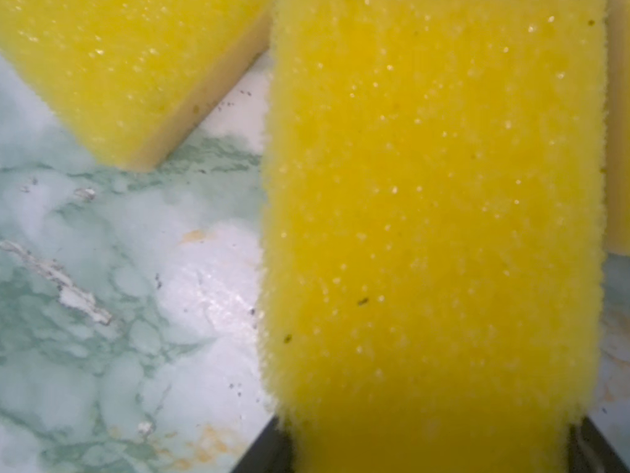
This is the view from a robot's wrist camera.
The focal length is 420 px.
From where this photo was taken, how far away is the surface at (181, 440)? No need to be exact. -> Approximately 6in.
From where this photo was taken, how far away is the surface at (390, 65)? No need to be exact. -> Approximately 3in.
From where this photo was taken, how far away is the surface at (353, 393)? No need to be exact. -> Approximately 3in.
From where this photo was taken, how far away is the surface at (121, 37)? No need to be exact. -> Approximately 5in.
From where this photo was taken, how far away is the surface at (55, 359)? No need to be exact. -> Approximately 6in.
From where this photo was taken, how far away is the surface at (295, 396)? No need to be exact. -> Approximately 4in.
